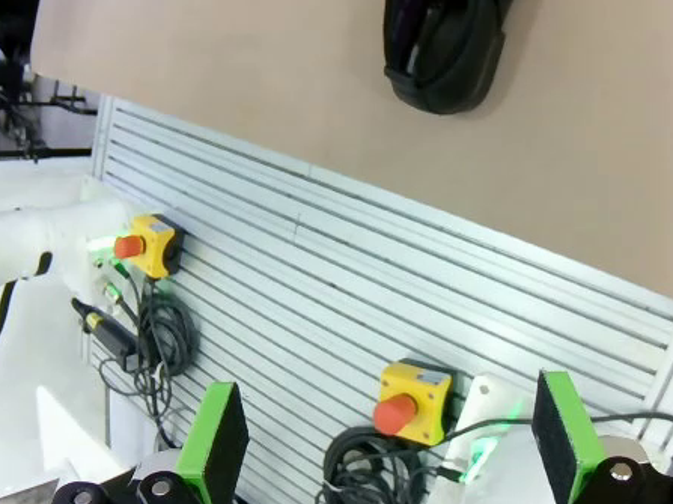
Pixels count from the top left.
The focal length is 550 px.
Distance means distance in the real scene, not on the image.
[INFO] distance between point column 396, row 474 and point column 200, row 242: 17.7 inches
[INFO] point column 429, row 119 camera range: 17.7 inches
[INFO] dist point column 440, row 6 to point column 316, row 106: 6.4 inches
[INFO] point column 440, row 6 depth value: 15.6 inches
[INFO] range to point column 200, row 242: 33.0 inches
